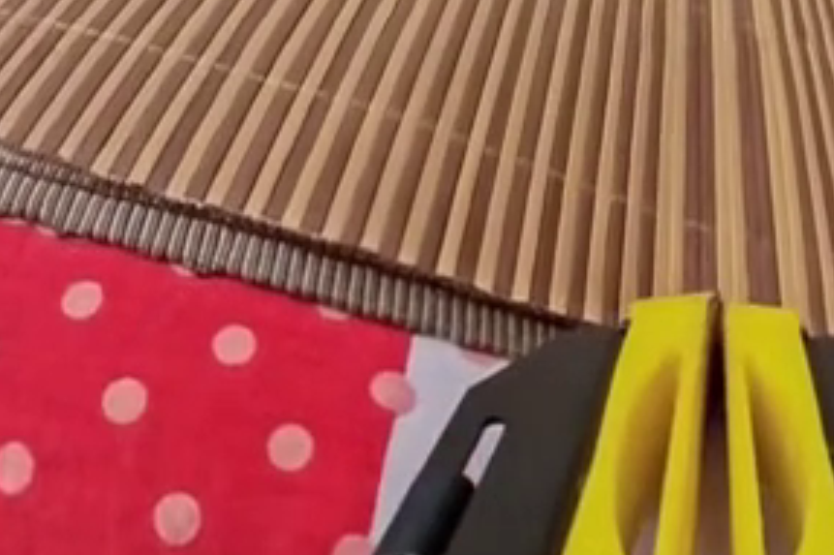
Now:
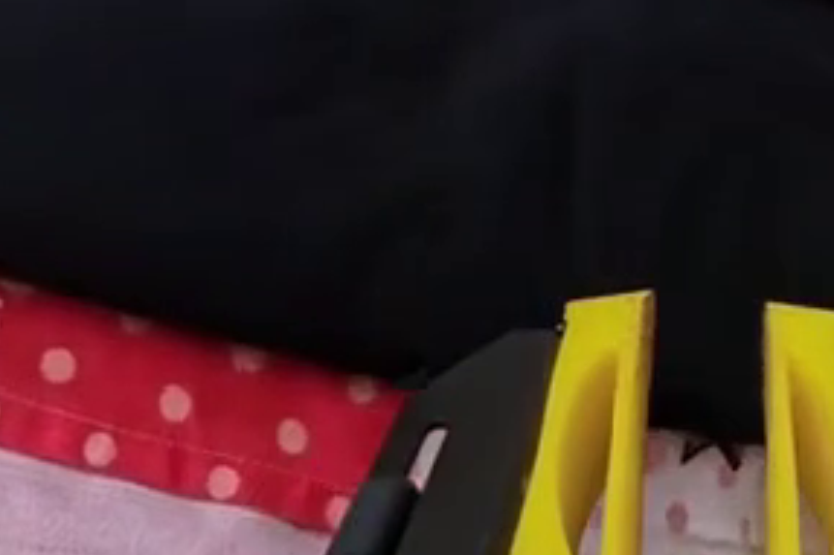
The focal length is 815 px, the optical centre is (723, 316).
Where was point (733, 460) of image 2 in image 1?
out of view
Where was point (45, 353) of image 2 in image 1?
out of view
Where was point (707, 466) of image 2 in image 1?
out of view
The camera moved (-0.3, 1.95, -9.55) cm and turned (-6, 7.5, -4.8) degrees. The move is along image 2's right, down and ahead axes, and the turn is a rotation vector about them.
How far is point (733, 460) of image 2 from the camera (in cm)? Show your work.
In image 1: out of view, so can't triangulate
Estimated depth ≈ 28.5 cm
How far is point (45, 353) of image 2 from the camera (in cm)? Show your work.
In image 1: out of view, so can't triangulate
Estimated depth ≈ 16.3 cm
